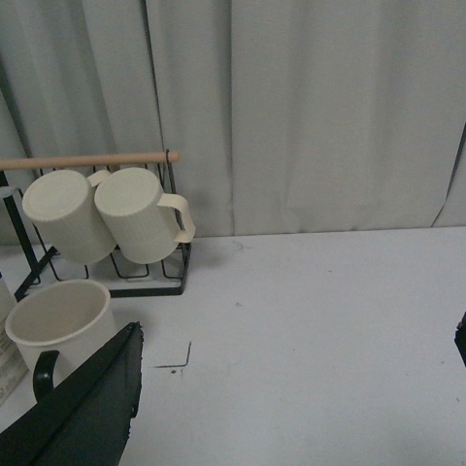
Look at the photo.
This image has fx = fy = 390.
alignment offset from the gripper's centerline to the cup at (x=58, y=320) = 21.8 centimetres to the left, then 21.5 centimetres down
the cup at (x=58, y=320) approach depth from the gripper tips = 23.7 centimetres
